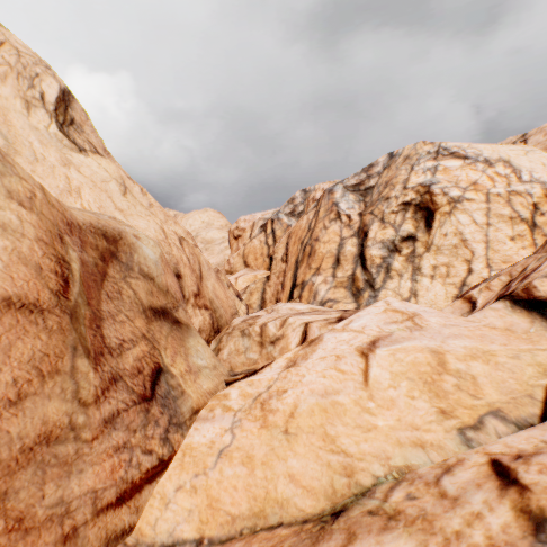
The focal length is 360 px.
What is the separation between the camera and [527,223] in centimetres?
1656

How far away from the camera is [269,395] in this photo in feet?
24.5

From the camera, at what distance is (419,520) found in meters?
4.12

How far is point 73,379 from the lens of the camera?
544 centimetres

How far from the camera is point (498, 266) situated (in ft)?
54.3

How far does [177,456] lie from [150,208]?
10.4 meters

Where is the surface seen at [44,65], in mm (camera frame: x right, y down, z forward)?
(-8115, -7338, 13491)

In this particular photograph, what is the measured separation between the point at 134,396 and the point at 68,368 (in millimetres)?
1295

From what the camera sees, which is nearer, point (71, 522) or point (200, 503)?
point (71, 522)

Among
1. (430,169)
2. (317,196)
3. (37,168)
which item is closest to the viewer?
(37,168)

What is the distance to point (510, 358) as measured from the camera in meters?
6.51

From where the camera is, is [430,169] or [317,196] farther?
[317,196]

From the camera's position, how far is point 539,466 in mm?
3999

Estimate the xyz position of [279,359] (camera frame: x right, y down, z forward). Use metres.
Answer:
(0.17, 2.17, 8.90)

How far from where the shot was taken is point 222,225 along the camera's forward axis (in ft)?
191

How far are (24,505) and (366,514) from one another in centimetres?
466

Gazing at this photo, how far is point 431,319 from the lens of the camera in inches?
325

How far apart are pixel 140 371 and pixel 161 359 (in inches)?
36.5

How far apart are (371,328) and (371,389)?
1.81 metres

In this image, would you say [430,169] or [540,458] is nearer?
[540,458]

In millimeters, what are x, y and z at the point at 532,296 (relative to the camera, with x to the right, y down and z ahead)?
(5464, 499, 7367)

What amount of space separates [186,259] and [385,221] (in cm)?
1176

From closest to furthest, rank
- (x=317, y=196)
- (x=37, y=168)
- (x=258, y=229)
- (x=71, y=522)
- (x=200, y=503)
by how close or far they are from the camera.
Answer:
1. (x=71, y=522)
2. (x=200, y=503)
3. (x=37, y=168)
4. (x=317, y=196)
5. (x=258, y=229)
